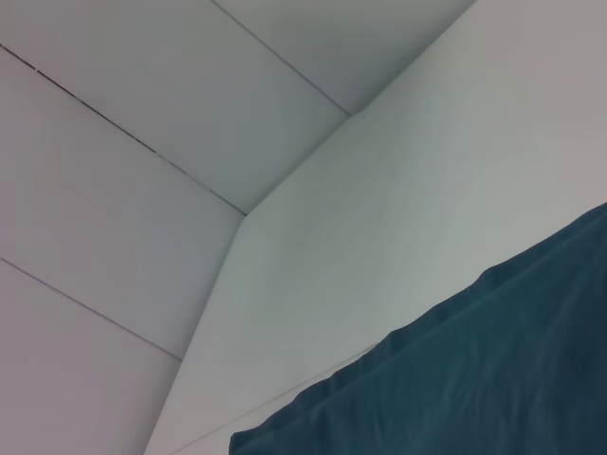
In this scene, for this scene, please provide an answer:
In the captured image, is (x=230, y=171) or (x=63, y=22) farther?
(x=230, y=171)

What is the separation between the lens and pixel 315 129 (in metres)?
1.126

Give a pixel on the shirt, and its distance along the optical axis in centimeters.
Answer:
[474, 380], 40.6 centimeters

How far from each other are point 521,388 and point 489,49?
503 millimetres

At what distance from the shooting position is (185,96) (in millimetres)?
1133

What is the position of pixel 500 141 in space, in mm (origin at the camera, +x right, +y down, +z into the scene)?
(191, -88, 577)

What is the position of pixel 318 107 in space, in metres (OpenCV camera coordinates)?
(0.018, -0.231, 1.087)

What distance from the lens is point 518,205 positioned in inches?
19.30

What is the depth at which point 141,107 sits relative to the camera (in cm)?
117.5

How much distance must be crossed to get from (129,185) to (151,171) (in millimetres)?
68

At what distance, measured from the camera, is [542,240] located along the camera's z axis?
44.0 centimetres

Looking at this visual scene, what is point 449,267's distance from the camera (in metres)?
0.522

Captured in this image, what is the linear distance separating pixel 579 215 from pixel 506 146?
6.21 inches

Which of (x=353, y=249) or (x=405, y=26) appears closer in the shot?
(x=353, y=249)

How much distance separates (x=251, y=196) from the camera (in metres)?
1.302

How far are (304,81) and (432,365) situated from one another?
71.4cm

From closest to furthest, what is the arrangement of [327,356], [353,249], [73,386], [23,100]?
[327,356] < [353,249] < [73,386] < [23,100]

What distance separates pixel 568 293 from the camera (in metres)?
0.384
